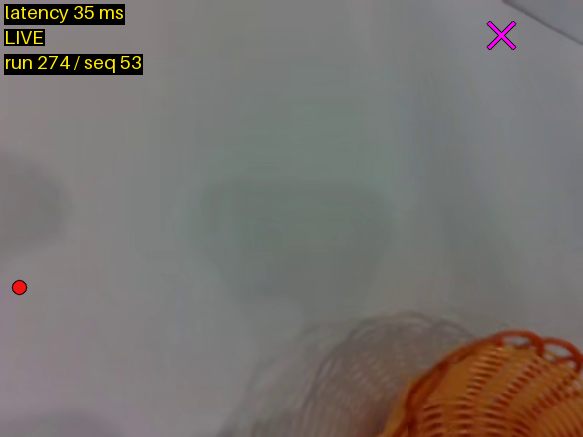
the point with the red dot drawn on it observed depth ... 172 millimetres
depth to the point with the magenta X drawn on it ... 432 millimetres
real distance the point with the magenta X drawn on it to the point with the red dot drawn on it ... 395 millimetres
